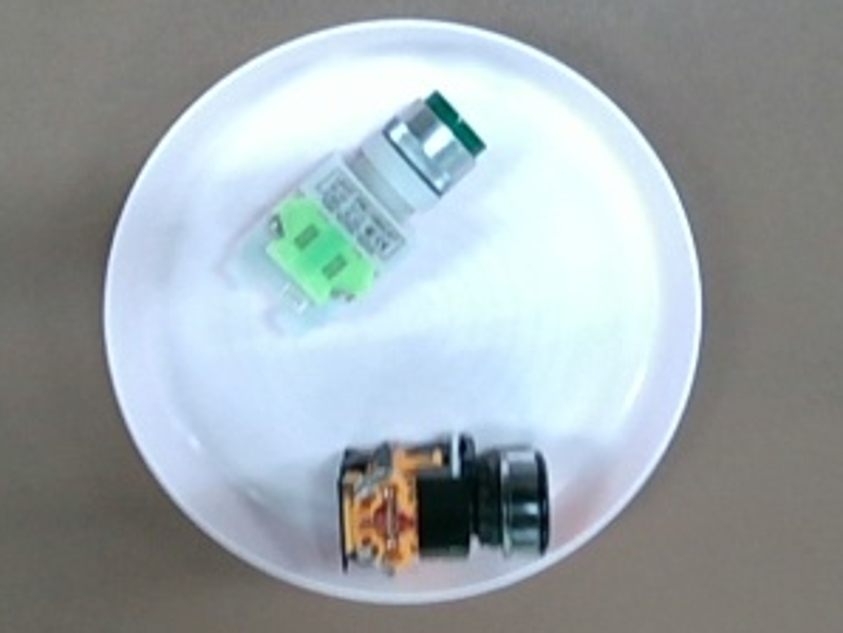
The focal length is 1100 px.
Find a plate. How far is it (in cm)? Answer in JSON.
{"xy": [536, 323], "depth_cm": 35.8}
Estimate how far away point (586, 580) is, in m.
0.385
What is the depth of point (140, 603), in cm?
38.1
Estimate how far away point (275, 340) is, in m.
0.356
